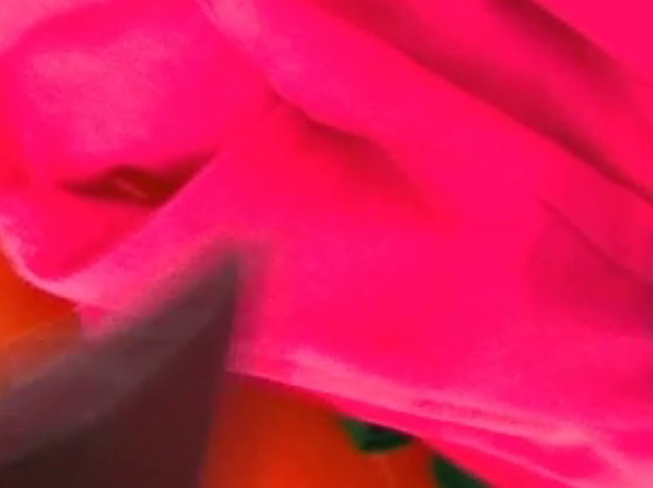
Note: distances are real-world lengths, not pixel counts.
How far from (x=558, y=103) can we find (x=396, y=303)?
0.05 meters

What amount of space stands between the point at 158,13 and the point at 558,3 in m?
0.08

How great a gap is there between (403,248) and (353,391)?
32mm

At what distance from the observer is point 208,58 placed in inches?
7.38

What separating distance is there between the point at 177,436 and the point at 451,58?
9.0cm

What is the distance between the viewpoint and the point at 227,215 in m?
0.18

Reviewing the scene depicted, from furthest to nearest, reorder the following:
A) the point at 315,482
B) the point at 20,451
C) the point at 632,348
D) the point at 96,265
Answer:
the point at 315,482
the point at 96,265
the point at 632,348
the point at 20,451

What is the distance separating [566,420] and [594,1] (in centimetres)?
7.8

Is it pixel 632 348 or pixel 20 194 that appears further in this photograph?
pixel 20 194

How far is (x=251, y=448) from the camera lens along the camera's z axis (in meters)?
0.23

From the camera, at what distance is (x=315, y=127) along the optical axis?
0.18m

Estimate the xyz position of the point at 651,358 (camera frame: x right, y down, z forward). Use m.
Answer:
(0.059, 0.021, 0.167)

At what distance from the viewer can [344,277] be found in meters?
0.18

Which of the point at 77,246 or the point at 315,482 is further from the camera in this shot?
the point at 315,482

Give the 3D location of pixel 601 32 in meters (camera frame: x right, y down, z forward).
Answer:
(0.046, -0.036, 0.151)

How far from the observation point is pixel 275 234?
180 millimetres

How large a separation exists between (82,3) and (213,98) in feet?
0.10

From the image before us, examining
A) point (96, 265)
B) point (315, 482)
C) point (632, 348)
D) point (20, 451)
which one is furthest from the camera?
point (315, 482)

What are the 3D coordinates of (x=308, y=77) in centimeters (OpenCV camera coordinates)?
(-0.3, -3.1, 17.3)

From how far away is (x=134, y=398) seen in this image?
9.8 cm

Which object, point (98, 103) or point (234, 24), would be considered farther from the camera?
point (98, 103)

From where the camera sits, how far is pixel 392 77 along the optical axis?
0.556ft

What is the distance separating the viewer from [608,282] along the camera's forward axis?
0.557ft
